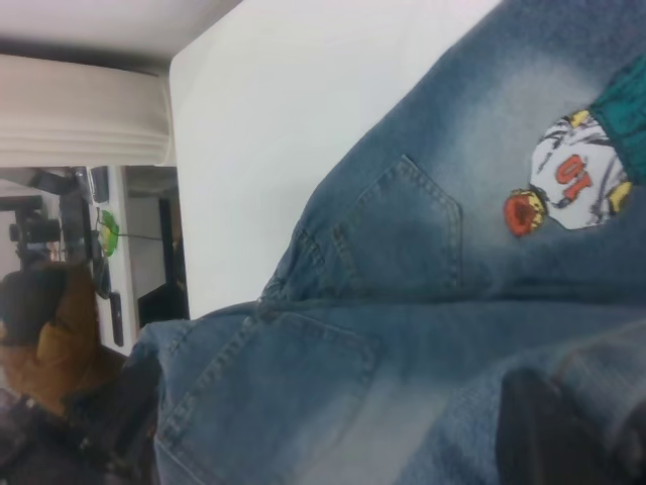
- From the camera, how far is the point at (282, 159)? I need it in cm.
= 65.2
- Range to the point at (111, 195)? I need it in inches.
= 68.6
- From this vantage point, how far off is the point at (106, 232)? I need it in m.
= 1.821
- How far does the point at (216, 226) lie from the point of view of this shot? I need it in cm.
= 81.3
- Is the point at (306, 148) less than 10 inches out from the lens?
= No
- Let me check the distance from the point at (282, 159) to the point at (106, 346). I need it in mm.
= 1503
